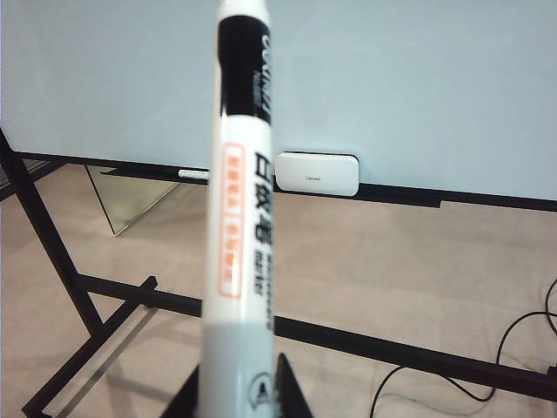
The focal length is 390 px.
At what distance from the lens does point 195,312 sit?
3.057 ft

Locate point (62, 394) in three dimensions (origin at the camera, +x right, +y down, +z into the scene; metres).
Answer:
(-0.048, 0.041, 0.086)

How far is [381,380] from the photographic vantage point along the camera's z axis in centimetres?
107.0

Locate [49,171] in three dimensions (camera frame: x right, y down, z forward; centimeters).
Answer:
(-157.6, -24.7, 267.5)

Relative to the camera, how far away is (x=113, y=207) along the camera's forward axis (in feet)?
6.054

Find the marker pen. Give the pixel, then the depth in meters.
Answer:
(239,200), 0.089 meters

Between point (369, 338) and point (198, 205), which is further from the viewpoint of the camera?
point (198, 205)

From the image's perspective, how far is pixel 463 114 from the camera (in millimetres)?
490

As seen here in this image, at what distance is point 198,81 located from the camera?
0.610 metres

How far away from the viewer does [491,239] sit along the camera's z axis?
1.513 meters

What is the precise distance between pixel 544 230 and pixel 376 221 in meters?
0.623

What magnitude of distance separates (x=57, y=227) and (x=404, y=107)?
1997 mm

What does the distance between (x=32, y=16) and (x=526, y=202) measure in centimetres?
81.7

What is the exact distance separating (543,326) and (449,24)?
105.5 centimetres

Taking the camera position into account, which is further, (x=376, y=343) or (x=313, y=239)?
(x=313, y=239)

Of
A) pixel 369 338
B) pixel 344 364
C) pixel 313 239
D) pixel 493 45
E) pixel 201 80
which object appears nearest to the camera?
pixel 493 45

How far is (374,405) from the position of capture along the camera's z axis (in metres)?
1.010

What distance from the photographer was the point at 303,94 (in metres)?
0.555
